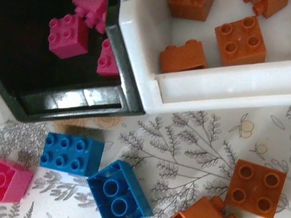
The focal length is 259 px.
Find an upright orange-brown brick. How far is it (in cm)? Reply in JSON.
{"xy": [255, 188], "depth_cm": 16.5}
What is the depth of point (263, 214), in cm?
16.0
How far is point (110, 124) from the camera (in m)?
0.233
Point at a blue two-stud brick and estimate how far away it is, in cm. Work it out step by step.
Position in the image: (119, 197)
Edges: (97, 206), (139, 185)
Size in the image = √((139 - 97)² + (206 - 185)²) = 47 px
Real size ≈ 3.5 cm
Depth = focal length · real size / size in the image = 259 · 3.5 / 47 = 19.3 cm
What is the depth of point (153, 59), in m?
0.178
